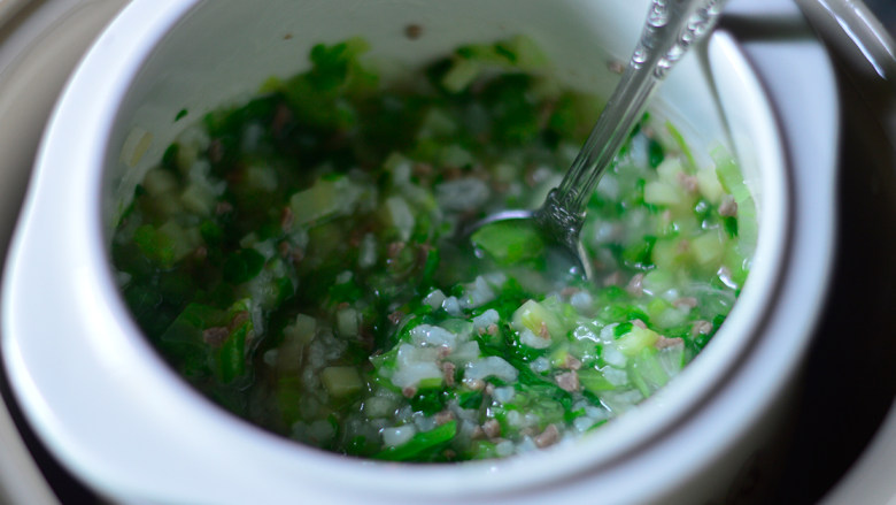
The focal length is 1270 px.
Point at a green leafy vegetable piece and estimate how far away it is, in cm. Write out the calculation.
Position in the image: (422, 444)
Opposite edges: (376, 458), (456, 430)
Apparent size = √((456 - 376)² + (458 - 430)²) = 85 px
True size ≈ 1.4 cm
Distance = focal length · true size / apparent size = 1270 · 1.4 / 85 = 20.9 cm
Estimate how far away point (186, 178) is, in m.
0.226
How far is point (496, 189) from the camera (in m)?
0.258
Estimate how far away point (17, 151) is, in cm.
21.5
